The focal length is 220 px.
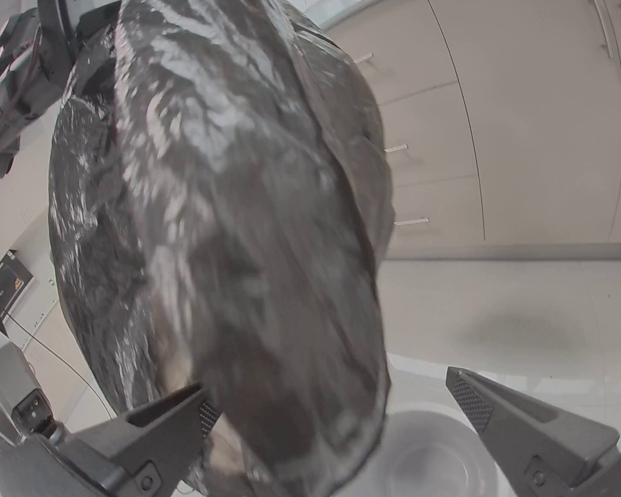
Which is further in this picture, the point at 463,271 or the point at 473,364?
the point at 463,271

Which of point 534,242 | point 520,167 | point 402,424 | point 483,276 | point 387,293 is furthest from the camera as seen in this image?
point 387,293

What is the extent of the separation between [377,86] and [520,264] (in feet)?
2.198

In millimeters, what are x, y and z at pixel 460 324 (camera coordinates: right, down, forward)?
(415, 209, 511)

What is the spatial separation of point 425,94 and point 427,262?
569mm

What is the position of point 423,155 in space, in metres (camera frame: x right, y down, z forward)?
(0.278, -0.238, 0.492)

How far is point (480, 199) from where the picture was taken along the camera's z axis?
1.544 ft

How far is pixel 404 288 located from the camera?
0.729 meters

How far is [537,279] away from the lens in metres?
0.451

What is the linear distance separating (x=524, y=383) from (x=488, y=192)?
0.469 m

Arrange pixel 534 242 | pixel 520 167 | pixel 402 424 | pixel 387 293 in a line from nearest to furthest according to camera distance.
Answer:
1. pixel 402 424
2. pixel 520 167
3. pixel 534 242
4. pixel 387 293

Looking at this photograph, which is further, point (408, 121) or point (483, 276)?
point (483, 276)

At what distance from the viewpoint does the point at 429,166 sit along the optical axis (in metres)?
0.501

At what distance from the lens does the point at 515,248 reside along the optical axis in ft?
1.685

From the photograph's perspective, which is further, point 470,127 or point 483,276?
point 483,276

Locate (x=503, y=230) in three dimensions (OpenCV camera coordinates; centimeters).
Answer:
(52.7, -5.7, 47.8)

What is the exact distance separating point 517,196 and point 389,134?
0.359 metres

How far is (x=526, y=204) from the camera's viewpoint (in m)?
0.398

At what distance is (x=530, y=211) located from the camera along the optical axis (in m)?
0.400

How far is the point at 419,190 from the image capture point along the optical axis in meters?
0.559

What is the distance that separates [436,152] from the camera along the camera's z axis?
469 millimetres

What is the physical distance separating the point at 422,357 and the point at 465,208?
42.1 centimetres

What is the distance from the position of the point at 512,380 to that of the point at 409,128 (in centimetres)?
64.1
